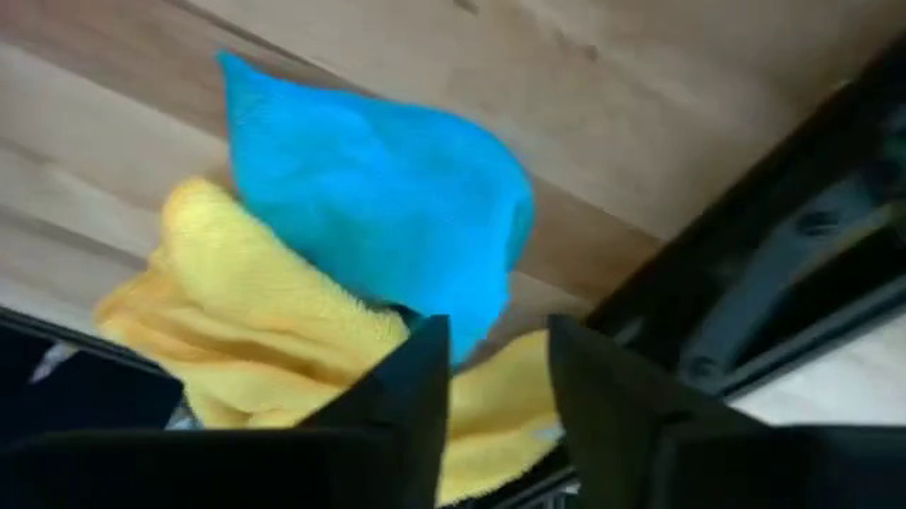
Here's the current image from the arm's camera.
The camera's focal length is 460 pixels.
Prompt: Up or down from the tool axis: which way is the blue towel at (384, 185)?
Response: Go up.

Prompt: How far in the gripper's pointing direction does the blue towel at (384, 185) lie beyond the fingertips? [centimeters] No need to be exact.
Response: Still 7 centimeters.

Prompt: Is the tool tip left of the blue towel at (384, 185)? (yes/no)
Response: no

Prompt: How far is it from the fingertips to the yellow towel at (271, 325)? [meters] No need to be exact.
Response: Looks like 0.10 meters.

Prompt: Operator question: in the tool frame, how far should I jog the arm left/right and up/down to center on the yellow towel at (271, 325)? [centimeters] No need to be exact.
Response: Go 8 centimeters left and 3 centimeters down.

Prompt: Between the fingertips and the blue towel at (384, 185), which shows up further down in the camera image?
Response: In the camera image, the fingertips appear further down.

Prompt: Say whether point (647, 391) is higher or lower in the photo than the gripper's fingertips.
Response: In the photo, point (647, 391) appears lower than the gripper's fingertips.

